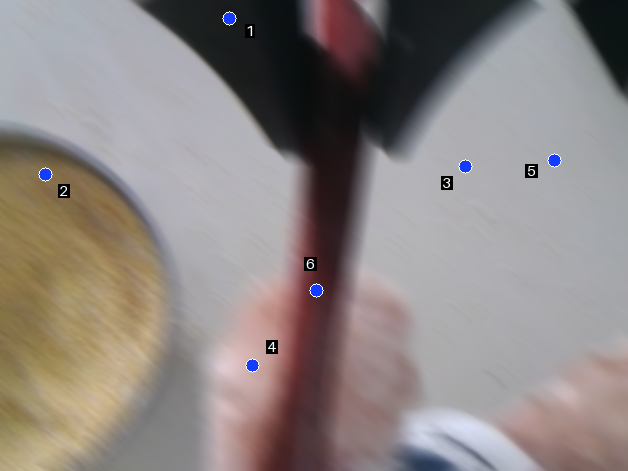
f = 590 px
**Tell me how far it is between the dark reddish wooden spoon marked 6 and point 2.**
17.7cm

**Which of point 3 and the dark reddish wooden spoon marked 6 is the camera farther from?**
point 3

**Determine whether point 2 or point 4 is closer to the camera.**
point 4

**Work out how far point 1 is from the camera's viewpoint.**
7.4cm

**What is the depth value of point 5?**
31.4cm

